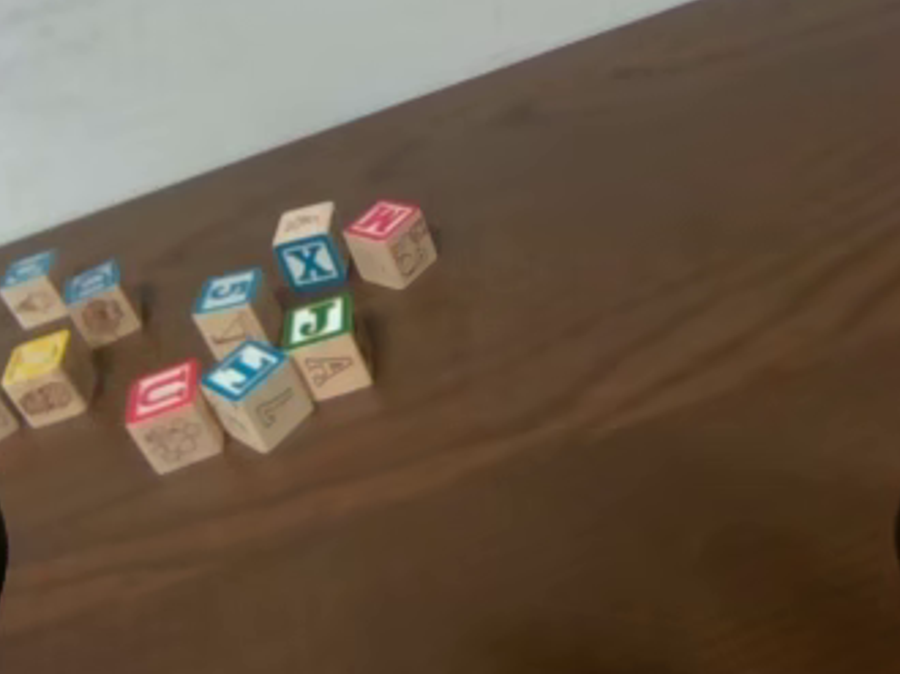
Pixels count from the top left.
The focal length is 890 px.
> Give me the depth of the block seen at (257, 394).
~35.4 cm
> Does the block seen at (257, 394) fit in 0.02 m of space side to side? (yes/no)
no
